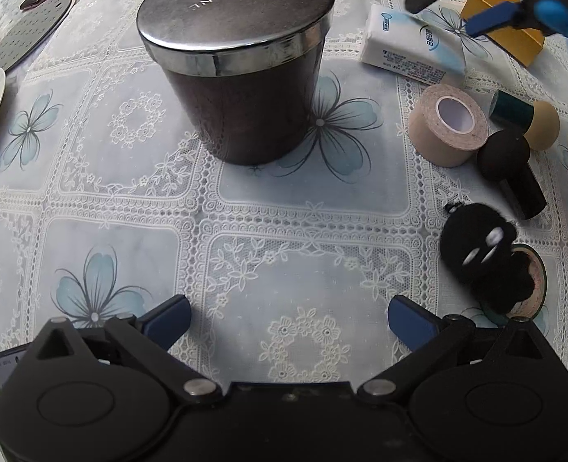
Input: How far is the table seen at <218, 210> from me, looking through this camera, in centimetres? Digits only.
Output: 17.4
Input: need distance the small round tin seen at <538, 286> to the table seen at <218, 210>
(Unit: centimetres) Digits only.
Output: 19.9
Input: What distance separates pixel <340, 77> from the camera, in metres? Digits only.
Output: 0.195
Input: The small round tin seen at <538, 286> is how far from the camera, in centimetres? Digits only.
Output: 13.6
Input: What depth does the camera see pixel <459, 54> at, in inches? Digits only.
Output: 6.6
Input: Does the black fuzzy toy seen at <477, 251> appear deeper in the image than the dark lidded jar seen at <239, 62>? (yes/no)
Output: yes
